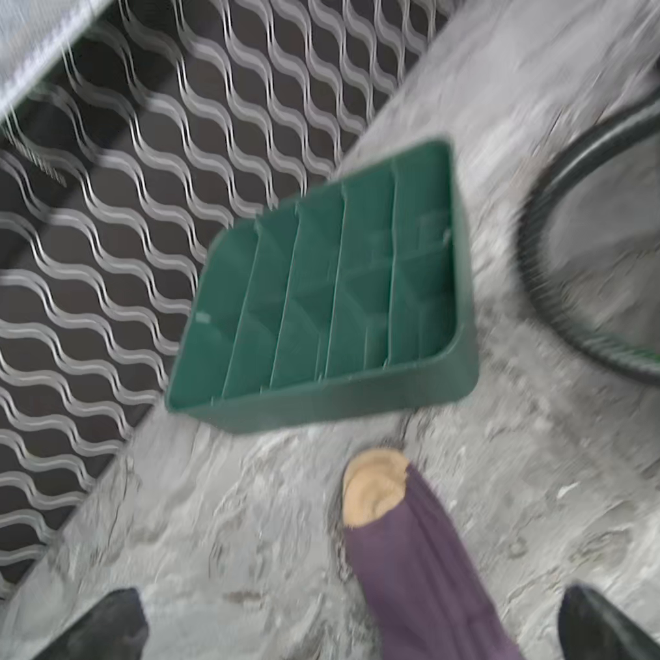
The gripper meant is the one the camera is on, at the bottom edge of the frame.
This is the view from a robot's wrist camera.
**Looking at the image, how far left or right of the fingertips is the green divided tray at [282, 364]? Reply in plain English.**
From here, 6.2 centimeters to the left.

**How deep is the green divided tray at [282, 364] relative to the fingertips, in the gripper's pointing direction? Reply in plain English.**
Around 30.7 centimeters forward.

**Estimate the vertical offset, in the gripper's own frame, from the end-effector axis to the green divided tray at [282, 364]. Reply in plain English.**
It's 9.2 centimeters down in the gripper's frame.

